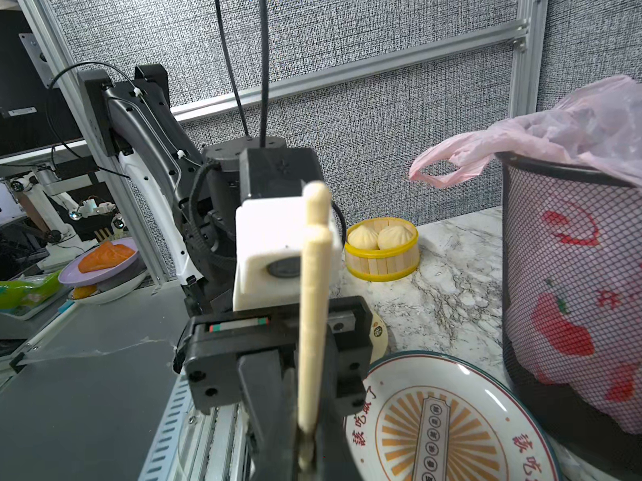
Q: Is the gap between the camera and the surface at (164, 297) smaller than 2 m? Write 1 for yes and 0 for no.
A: 1
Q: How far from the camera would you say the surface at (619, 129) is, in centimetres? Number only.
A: 27
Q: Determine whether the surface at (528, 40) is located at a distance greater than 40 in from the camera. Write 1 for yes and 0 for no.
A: 0
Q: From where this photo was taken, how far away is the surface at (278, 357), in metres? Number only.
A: 0.13
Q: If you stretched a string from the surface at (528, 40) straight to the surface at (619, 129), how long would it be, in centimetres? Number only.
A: 54
